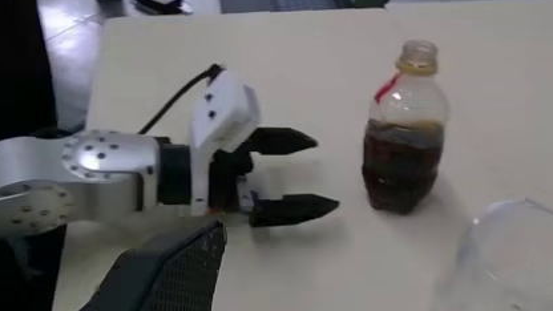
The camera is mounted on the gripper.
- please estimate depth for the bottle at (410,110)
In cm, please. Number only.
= 40.1
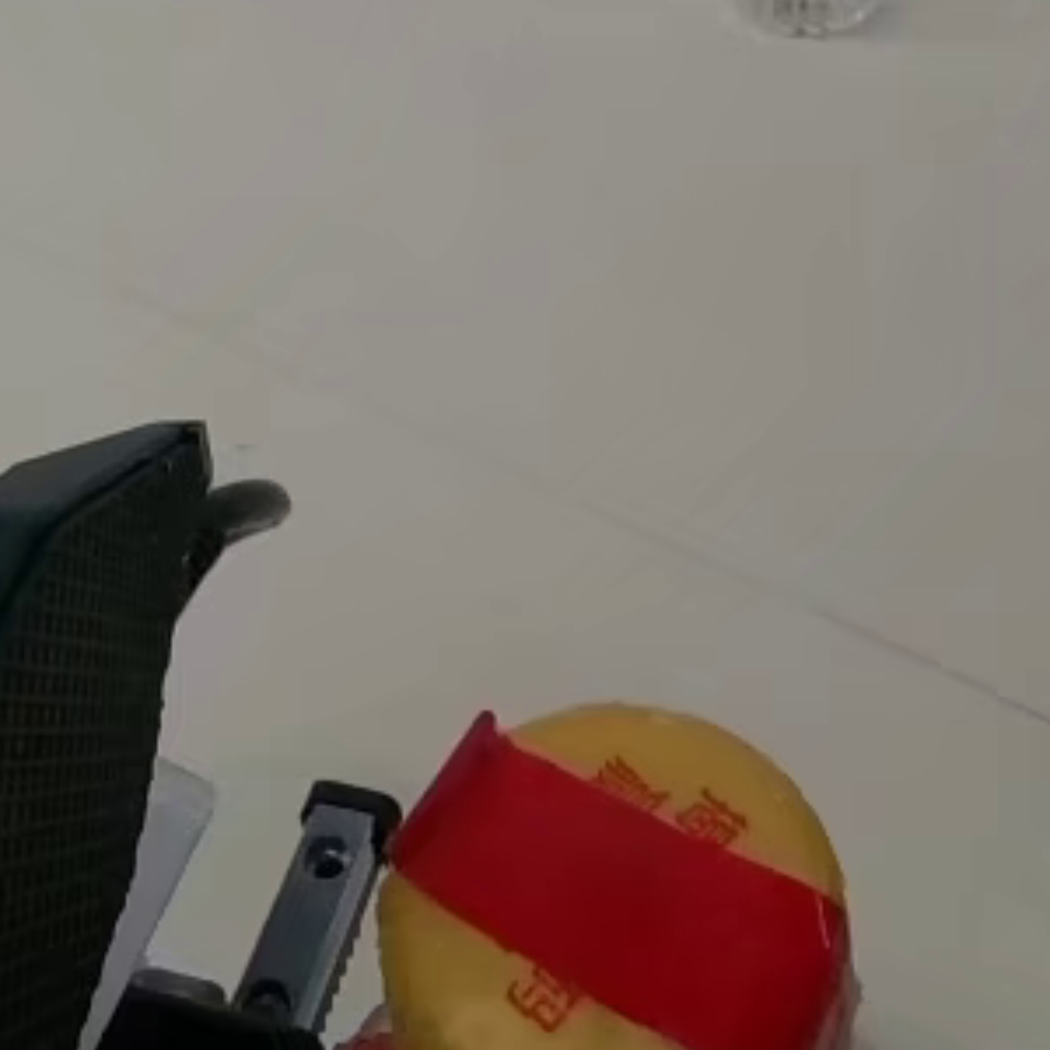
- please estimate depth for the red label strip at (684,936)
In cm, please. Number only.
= 9.1
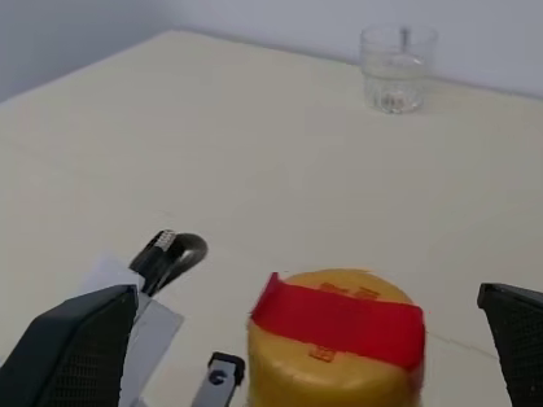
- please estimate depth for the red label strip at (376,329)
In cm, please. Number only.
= 8.4
